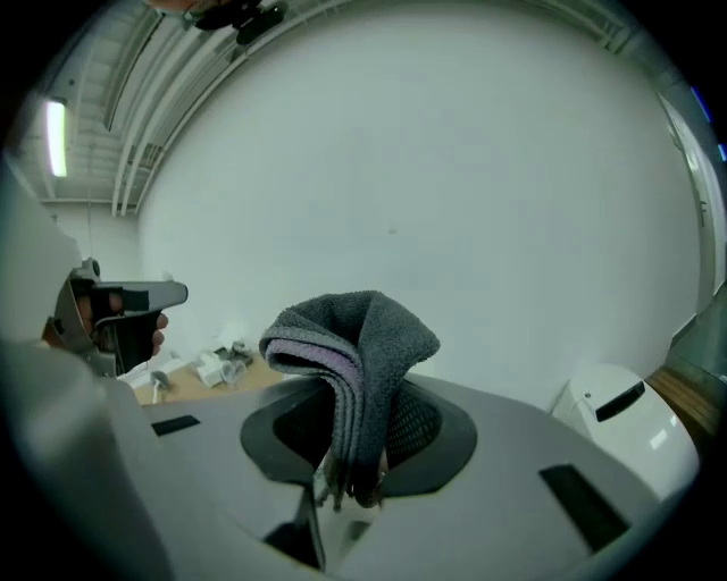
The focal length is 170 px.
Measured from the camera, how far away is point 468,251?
1.379ft

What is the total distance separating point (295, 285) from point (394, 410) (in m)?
0.562

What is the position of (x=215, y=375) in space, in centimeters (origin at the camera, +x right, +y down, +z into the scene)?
(-52.5, 31.3, 44.9)

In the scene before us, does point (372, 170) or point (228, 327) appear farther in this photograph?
point (228, 327)

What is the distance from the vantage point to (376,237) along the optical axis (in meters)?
0.485

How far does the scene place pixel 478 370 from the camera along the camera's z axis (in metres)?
0.446

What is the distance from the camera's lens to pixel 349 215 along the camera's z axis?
0.499m

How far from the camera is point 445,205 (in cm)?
42.2

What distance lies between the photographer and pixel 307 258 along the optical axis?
0.551 metres

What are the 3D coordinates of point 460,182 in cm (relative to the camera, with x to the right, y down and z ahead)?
(26.9, -29.3, 40.1)

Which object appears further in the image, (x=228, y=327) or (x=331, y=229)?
(x=228, y=327)

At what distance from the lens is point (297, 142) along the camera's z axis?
1.697 feet

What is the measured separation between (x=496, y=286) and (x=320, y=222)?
1.846 ft

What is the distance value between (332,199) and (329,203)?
0.016 meters

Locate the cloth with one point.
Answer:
[352, 339]

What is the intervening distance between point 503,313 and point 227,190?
1221 mm

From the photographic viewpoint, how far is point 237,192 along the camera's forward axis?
61.8 cm

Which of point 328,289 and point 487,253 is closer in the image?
point 487,253
